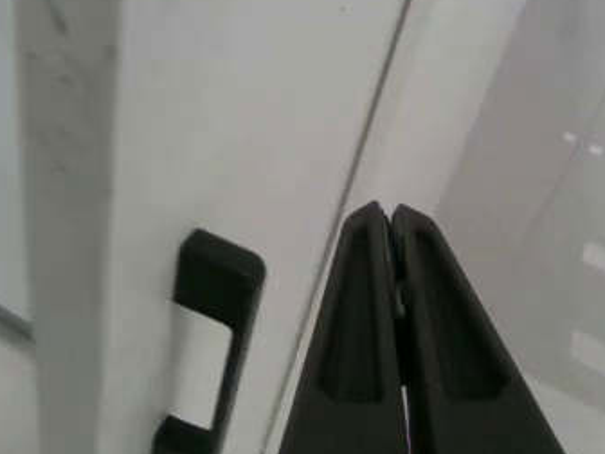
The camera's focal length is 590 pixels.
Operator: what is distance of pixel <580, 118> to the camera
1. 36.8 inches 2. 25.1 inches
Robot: 1
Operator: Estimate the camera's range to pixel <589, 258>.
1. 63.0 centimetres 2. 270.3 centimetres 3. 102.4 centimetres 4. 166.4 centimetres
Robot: 3
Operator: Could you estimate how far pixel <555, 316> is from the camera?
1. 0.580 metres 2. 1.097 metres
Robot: 2
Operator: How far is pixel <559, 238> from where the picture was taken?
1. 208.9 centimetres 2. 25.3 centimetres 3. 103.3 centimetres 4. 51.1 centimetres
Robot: 3
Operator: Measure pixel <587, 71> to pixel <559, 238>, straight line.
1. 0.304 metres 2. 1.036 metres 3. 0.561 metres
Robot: 1
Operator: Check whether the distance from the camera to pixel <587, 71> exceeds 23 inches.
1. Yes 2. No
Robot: 1
